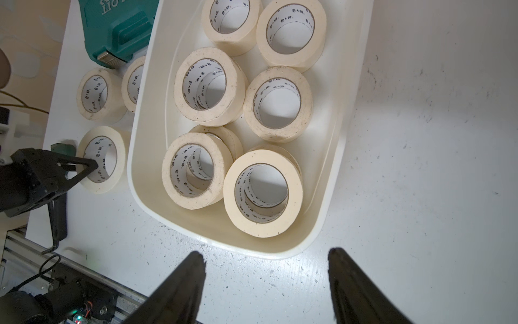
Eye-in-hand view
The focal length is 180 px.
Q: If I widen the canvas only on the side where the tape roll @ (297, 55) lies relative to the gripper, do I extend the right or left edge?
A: right
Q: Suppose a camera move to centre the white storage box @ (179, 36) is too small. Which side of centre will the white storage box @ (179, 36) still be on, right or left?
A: left
